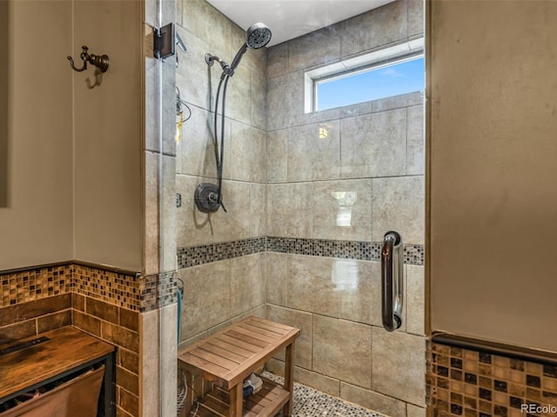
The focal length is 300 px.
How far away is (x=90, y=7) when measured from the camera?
118 centimetres

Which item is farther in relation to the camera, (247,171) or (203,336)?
(247,171)

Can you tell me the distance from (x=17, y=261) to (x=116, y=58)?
0.85 m

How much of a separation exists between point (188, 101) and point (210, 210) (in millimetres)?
662

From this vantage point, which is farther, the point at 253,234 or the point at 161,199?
the point at 253,234

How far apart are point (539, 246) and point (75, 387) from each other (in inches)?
51.1

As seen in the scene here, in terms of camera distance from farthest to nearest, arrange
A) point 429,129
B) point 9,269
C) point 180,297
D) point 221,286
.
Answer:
point 221,286 > point 180,297 > point 9,269 > point 429,129

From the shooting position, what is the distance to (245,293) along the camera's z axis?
2.10 m

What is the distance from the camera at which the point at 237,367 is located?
146cm

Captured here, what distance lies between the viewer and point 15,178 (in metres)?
1.08

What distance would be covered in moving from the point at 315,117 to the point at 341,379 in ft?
5.82

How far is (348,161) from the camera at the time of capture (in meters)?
1.96

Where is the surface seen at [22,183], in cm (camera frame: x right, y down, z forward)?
(-97, -9, 110)

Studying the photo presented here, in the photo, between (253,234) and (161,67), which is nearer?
(161,67)

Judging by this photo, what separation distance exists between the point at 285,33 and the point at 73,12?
1.31 metres

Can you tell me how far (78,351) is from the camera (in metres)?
1.02

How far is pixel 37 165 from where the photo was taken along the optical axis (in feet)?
3.76

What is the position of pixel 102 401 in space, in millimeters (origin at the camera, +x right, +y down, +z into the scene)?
(-642, 706, 1067)

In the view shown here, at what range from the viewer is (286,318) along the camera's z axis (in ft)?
7.10

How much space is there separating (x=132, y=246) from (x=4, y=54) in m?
0.84

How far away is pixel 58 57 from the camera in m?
1.20

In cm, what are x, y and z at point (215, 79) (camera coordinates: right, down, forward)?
(-40, -82, 188)

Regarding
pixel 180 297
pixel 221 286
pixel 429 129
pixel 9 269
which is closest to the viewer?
pixel 429 129
